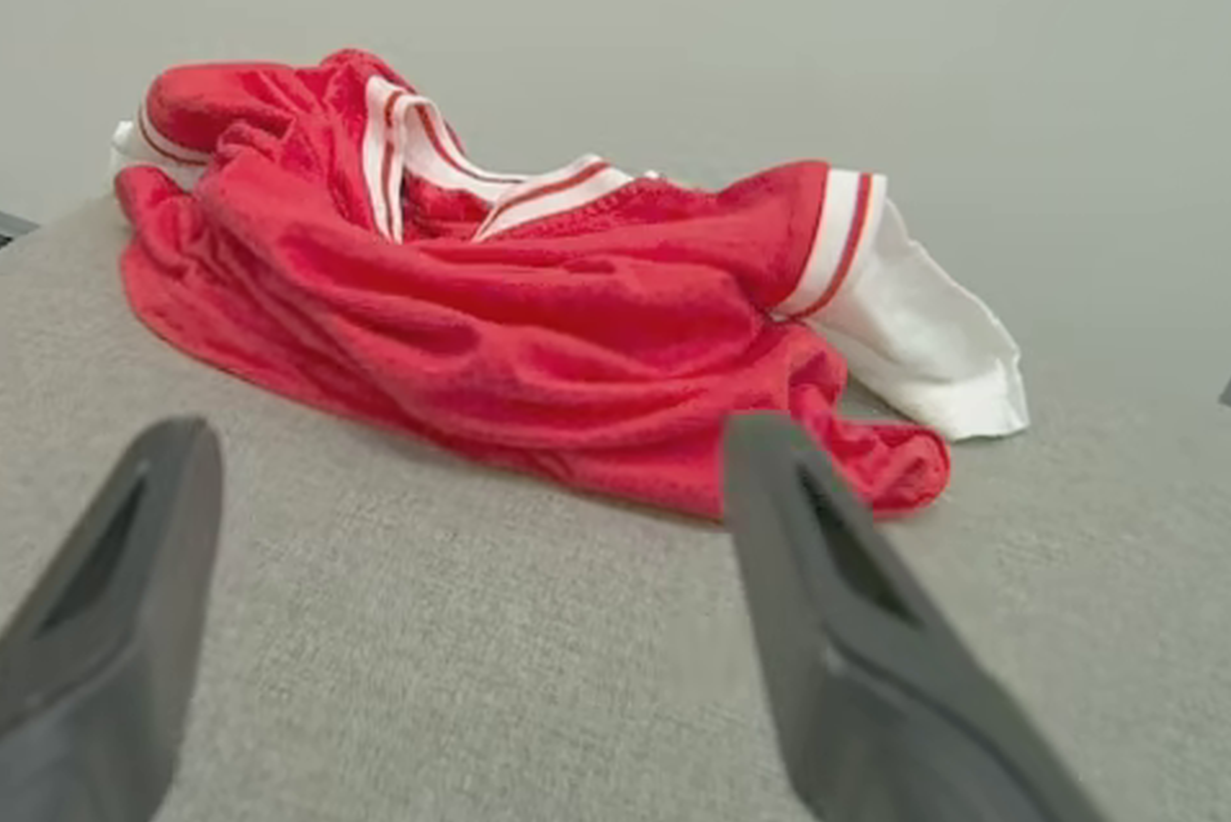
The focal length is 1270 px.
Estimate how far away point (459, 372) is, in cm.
31.2
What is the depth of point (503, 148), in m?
0.90
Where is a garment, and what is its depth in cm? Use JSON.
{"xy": [529, 292], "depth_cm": 33.0}
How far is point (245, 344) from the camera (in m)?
0.36
